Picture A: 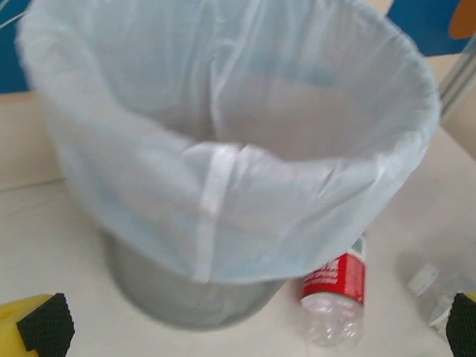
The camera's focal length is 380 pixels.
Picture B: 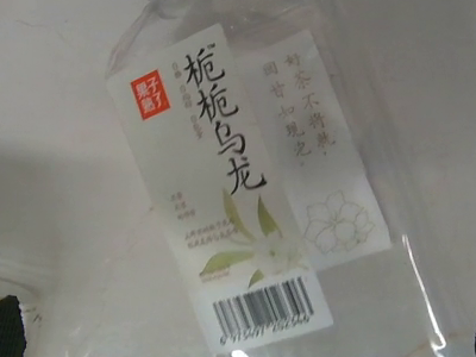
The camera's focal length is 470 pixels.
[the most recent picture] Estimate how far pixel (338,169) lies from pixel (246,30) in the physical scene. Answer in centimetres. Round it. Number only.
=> 6
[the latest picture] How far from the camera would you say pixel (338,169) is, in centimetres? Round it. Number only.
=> 16
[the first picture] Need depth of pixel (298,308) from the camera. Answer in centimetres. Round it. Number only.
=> 43
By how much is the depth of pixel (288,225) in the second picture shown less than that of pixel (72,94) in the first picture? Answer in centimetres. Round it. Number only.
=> 6
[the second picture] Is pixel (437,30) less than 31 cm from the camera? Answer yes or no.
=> Yes
